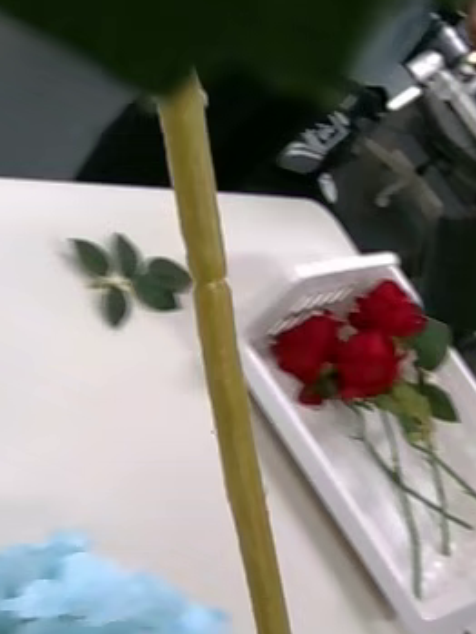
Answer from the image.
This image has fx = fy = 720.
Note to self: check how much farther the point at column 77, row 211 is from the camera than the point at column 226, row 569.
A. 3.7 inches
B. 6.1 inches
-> B.
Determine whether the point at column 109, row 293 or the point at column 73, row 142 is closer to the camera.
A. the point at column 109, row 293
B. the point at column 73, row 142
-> A.
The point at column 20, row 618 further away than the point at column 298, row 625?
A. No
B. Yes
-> A.
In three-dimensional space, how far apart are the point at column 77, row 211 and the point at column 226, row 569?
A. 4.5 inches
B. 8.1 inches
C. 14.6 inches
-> C.
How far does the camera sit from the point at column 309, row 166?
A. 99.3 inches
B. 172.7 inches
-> A.
